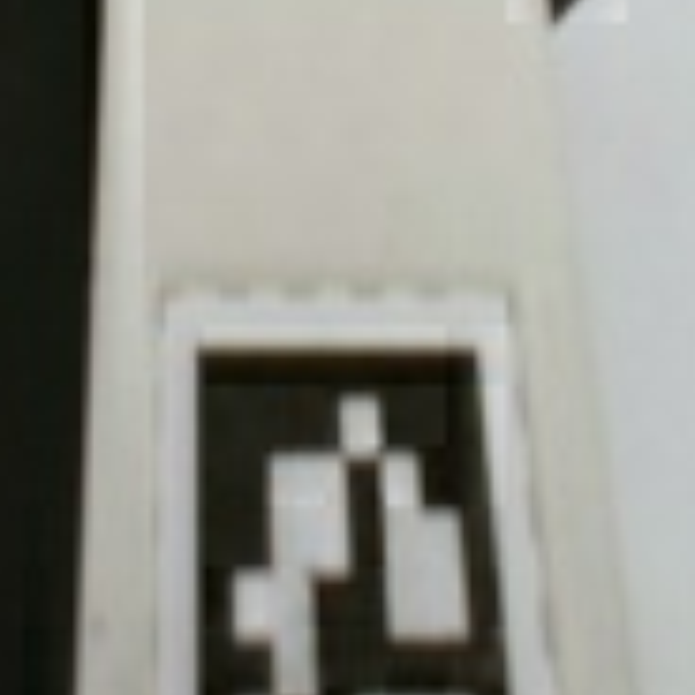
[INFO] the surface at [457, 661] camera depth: 7.9 centimeters
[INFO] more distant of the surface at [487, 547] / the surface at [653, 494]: the surface at [653, 494]
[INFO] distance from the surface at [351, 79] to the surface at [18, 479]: 4.3 centimeters
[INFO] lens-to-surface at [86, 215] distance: 12.5 centimeters
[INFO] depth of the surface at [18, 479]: 11.4 centimeters
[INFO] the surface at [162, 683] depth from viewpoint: 7.7 centimeters
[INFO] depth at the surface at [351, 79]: 9.2 centimeters
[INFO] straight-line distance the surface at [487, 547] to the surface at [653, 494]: 5.3 centimeters
